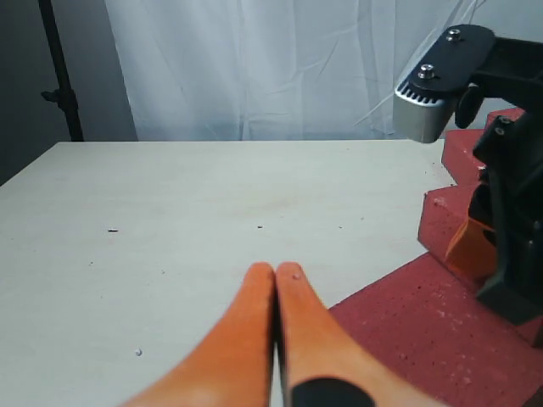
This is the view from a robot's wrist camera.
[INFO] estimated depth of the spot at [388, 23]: 61.5 centimeters.
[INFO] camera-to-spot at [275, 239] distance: 45.5 centimeters.
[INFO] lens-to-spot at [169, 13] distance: 62.5 centimeters.
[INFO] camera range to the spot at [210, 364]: 7.0 centimeters.
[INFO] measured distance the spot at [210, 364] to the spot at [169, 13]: 64.0 centimeters.
